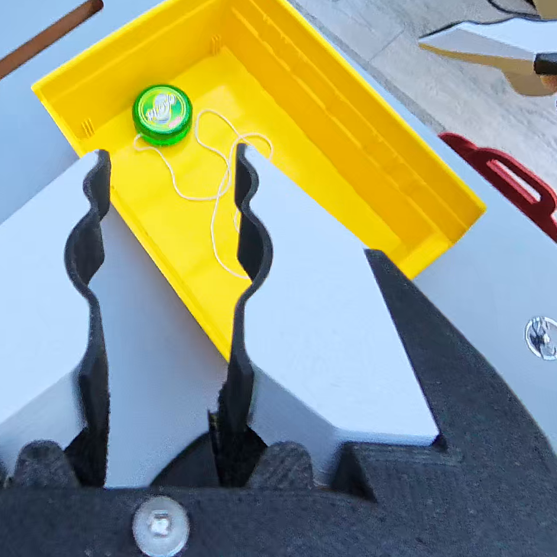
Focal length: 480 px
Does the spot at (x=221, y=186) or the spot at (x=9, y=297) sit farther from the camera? the spot at (x=221, y=186)
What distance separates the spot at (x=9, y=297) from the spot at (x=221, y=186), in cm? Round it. 37 cm
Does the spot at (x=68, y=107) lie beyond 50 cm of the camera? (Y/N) N
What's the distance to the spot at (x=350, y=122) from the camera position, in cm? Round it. 41 cm
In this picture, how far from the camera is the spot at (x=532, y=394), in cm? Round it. 48 cm
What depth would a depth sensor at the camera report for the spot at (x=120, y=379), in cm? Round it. 40 cm
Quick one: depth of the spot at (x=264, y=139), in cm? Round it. 46 cm
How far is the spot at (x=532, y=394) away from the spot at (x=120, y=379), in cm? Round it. 35 cm
